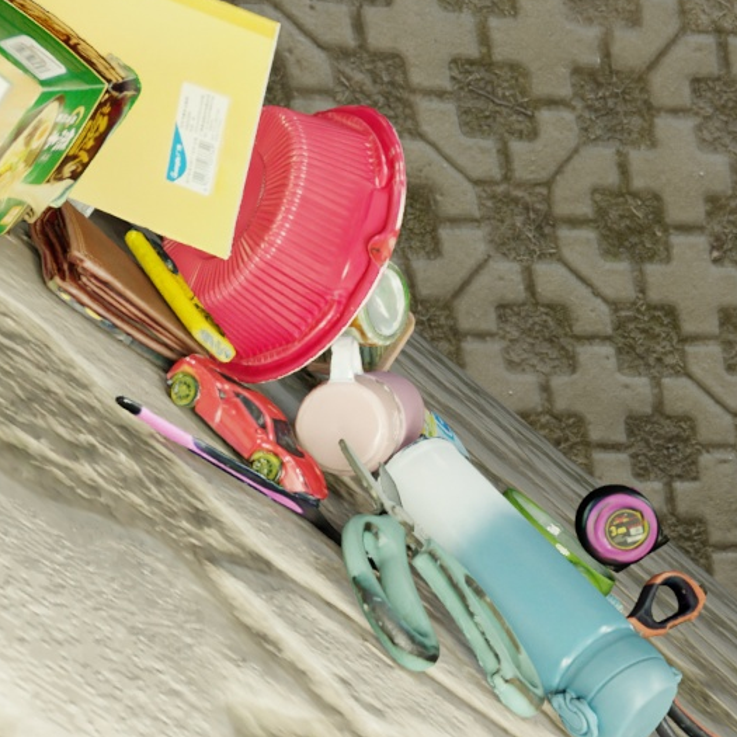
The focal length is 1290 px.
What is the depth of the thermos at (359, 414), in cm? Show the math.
Opposite edges: (331, 347), (423, 423)
Real size parallel to the image plane ≈ 7.9 cm
Size in the image = √((423 − 331)² + (423 − 347)²) = 119 px
Distance = focal length × real size ÷ size in the image = 1290 × 7.9 ÷ 119 = 85.6 cm
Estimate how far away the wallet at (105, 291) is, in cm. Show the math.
Opposite edges: (37, 217), (197, 352)
Real size parallel to the image plane ≈ 12.0 cm
Size in the image = √((197 − 37)² + (352 − 217)²) = 209 px
Distance = focal length × real size ÷ size in the image = 1290 × 12.0 ÷ 209 = 74.1 cm
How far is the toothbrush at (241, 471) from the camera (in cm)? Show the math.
Opposite edges: (120, 396), (340, 530)
Real size parallel to the image plane ≈ 12.6 cm
Size in the image = √((340 − 120)² + (530 − 396)²) = 258 px
Distance = focal length × real size ÷ size in the image = 1290 × 12.6 ÷ 258 = 63.0 cm
